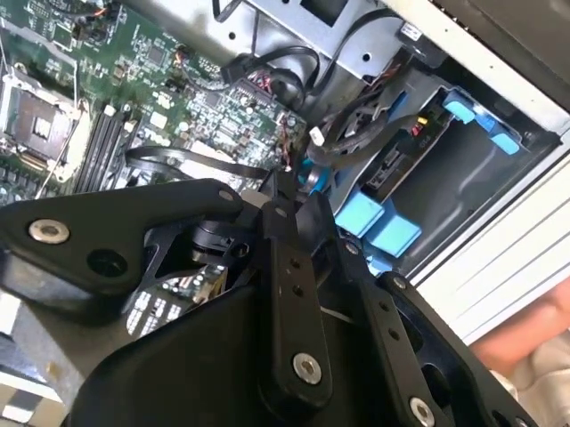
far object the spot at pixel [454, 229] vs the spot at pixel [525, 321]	spot at pixel [525, 321]
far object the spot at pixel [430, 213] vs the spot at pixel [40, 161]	spot at pixel [40, 161]
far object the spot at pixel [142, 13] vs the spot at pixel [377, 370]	spot at pixel [142, 13]
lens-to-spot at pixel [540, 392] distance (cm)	58.2
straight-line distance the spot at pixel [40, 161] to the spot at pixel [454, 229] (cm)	38.7
